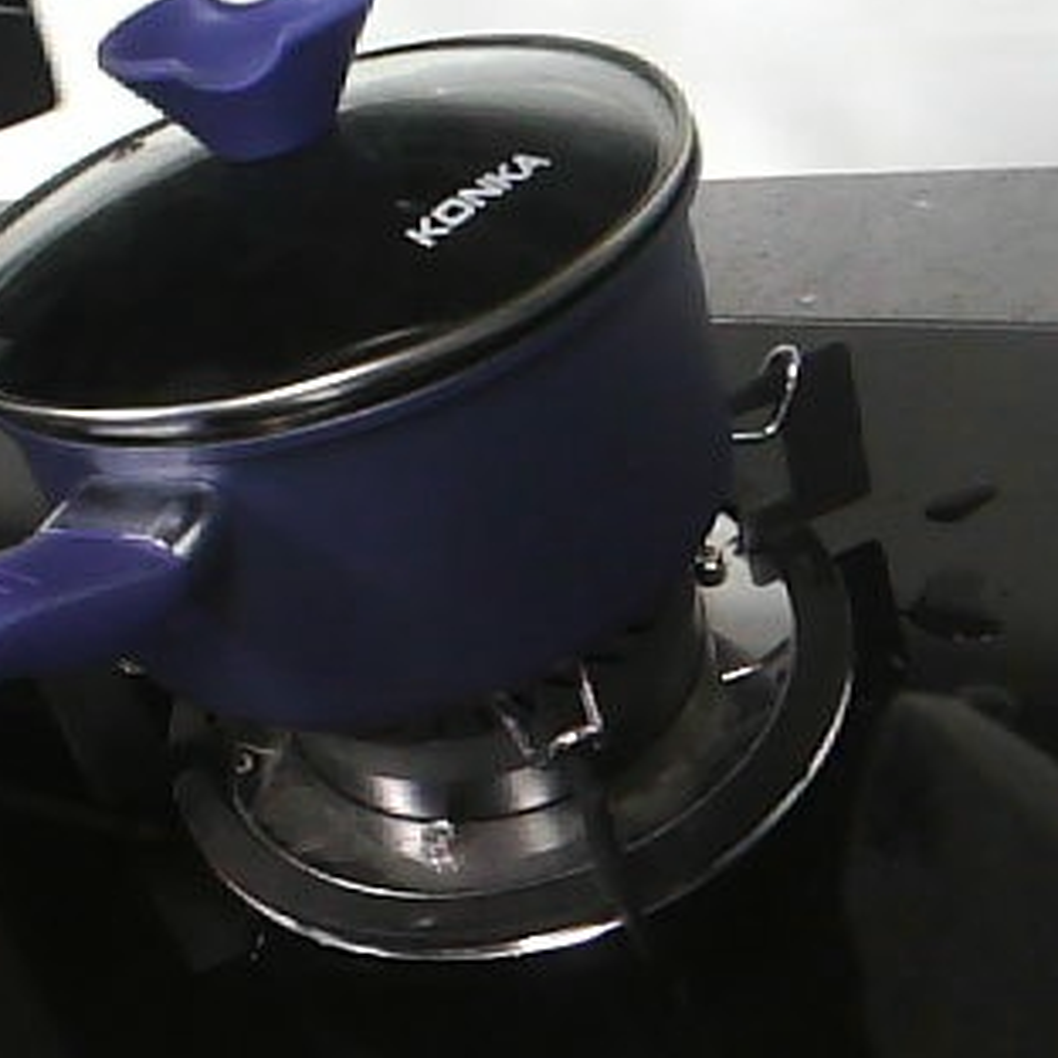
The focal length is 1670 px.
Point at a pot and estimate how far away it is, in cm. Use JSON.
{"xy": [350, 381], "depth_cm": 30.2}
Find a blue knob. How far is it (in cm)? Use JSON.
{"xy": [252, 76], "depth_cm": 34.3}
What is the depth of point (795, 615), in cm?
41.8
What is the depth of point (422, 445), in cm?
31.0
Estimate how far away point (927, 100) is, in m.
0.566
